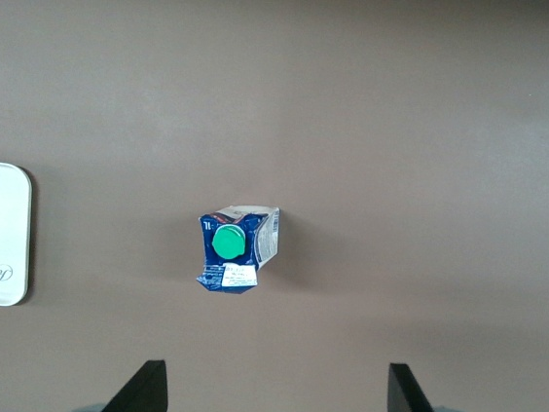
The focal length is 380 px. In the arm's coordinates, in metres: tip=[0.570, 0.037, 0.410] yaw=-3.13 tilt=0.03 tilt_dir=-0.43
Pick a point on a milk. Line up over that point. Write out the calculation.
Milk: at (235, 248)
Where the gripper would land: (303, 246)
Error right in the image ≈ -0.061 m
Error up in the image ≈ 0.026 m
Image right, in the arm's axes = (cos(yaw), sin(yaw)) = (cos(-3.13), sin(-3.13)) = (-1.000, -0.012)
Image up, in the arm's axes = (-sin(yaw), cos(yaw)) = (0.012, -1.000)
Move = error right · image right + error up · image up = -0.061 · (-1.000, -0.012) + 0.026 · (0.012, -1.000) = (0.061, -0.025) m
Goal = tip + move = (0.570, 0.037) + (0.061, -0.025) = (0.631, 0.012) m
Distance to move = √(0.061² + (-0.025)²) = 0.066 m
Lined up already (within 0.02 m)? 0.066 ≥ 0.02, so no
